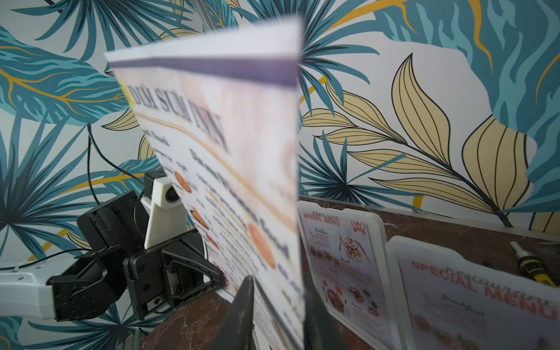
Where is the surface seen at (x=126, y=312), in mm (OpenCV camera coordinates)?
(-483, 425, 639)

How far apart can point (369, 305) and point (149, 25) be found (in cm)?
93.2

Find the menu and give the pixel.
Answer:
[230,152]

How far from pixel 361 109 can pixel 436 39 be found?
0.601ft

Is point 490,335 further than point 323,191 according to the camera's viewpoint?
No

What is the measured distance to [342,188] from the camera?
0.692m

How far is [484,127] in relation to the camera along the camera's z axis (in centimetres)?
34.3

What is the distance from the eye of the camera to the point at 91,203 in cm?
58.9

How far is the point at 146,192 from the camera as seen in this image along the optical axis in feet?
0.775

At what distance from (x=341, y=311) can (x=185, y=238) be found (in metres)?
0.310

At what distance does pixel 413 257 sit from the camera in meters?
0.190

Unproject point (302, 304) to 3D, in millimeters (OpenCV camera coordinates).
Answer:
(9, 39, 63)

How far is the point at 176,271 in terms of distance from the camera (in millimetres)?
222

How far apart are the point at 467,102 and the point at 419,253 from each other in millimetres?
317

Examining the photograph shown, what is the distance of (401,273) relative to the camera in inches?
8.17

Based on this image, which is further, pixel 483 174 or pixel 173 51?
pixel 483 174

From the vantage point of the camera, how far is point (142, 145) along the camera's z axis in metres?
0.651

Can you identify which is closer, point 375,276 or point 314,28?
point 375,276
